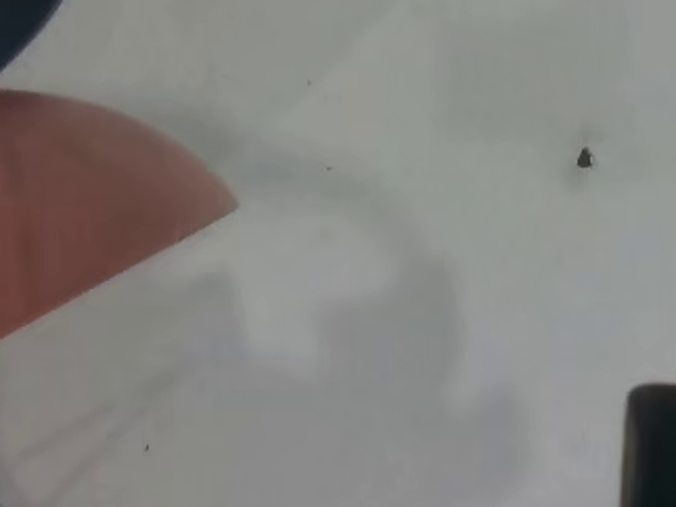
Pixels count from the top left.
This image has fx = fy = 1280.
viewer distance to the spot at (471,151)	29.7cm.
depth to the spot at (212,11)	28.1cm.
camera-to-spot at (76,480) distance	27.8cm.
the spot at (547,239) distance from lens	30.3cm.
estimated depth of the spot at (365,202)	29.1cm.
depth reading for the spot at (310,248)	28.8cm.
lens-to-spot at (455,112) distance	29.6cm.
